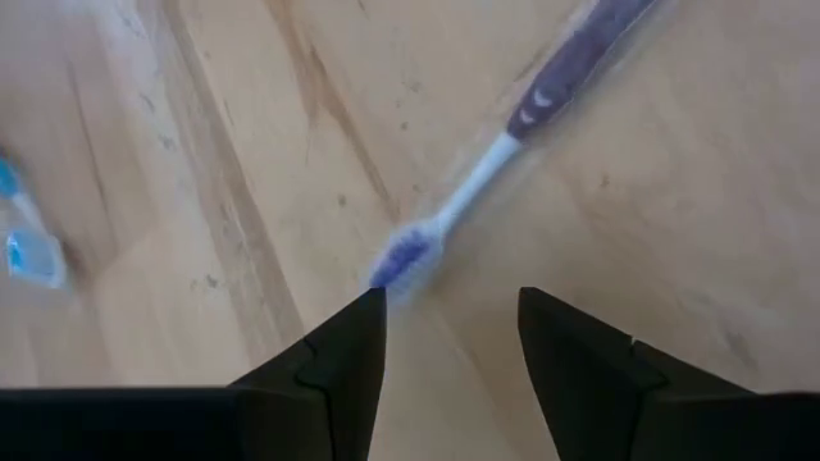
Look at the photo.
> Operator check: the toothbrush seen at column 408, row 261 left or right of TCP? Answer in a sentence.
Measured against the claw, the toothbrush seen at column 408, row 261 lies left.
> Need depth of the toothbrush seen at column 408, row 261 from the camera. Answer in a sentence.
The depth at the toothbrush seen at column 408, row 261 is 126mm.
